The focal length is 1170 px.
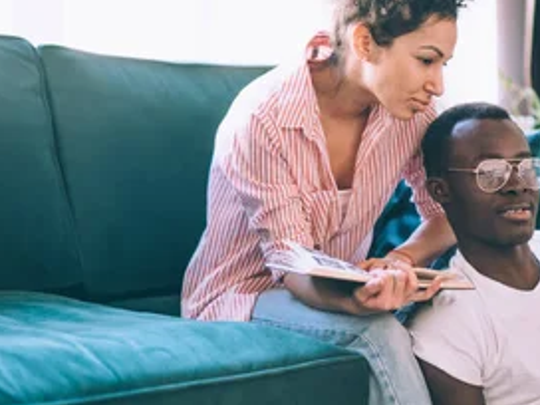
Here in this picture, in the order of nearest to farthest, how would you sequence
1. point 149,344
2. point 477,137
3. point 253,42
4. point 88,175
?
point 149,344
point 477,137
point 88,175
point 253,42

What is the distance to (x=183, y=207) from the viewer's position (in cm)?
223

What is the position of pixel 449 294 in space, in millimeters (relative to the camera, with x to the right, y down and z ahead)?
(258, 133, 1670)

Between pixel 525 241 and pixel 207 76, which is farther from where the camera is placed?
pixel 207 76

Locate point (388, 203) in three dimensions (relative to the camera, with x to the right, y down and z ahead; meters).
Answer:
(0.22, 0.00, 2.16)

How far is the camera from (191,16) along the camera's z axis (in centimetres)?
343

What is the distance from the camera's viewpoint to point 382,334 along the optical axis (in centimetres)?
161

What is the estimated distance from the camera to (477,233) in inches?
69.2

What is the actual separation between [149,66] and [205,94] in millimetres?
122

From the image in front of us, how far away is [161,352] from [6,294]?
1.95 feet

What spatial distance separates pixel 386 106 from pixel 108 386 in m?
0.73

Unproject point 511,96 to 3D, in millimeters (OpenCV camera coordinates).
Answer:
(905, -400, 4337)

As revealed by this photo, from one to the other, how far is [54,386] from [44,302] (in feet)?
2.08

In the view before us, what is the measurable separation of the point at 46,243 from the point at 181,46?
145 cm

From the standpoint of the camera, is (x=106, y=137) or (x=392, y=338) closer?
(x=392, y=338)

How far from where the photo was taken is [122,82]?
226 centimetres

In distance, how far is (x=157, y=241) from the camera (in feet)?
7.19

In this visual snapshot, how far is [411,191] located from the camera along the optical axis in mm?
2128

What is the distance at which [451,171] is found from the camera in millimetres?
1819

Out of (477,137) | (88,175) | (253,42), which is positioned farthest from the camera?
(253,42)

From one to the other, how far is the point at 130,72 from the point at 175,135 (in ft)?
0.52

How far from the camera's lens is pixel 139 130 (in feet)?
7.26

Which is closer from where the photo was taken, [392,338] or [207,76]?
[392,338]
